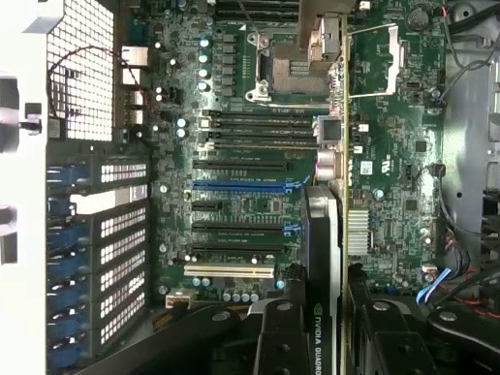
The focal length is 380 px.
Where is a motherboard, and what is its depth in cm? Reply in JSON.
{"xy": [241, 123], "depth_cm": 37.1}
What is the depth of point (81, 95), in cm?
28.7
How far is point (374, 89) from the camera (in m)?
0.37
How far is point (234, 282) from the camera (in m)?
0.38
